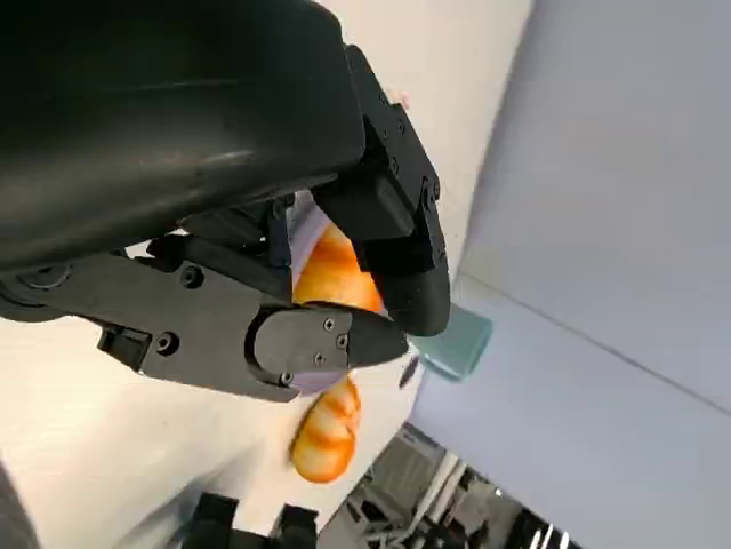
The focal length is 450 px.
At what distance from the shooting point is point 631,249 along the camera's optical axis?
479 millimetres

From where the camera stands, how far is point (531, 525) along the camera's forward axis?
2802 mm

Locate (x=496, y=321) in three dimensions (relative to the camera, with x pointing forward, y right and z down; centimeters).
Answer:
(60.4, 16.7, 6.1)

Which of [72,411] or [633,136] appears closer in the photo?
[72,411]

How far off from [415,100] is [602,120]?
0.234m

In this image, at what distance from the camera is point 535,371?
0.594 m

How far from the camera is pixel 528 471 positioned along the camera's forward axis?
2.149ft

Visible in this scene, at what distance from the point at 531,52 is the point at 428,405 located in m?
0.521

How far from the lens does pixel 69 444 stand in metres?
0.198

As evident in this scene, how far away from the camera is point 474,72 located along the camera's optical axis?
1.341ft

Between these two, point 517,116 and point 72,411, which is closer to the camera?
point 72,411

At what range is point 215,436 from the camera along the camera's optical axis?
0.296 metres

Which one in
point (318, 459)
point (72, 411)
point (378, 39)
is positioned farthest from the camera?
point (318, 459)

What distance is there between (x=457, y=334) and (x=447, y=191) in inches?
6.05

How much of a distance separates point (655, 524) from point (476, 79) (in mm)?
581

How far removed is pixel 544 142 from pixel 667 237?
160 mm

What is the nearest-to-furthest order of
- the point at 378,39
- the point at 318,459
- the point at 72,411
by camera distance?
the point at 72,411 → the point at 378,39 → the point at 318,459

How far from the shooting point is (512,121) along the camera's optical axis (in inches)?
19.86

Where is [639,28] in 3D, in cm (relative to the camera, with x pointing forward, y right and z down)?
(41.3, 24.8, -23.2)

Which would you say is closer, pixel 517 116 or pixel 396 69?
pixel 396 69

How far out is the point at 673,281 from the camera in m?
0.465

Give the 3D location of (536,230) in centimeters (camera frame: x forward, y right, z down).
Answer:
(53.1, 19.4, -5.4)

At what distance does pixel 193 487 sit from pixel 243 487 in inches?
2.80
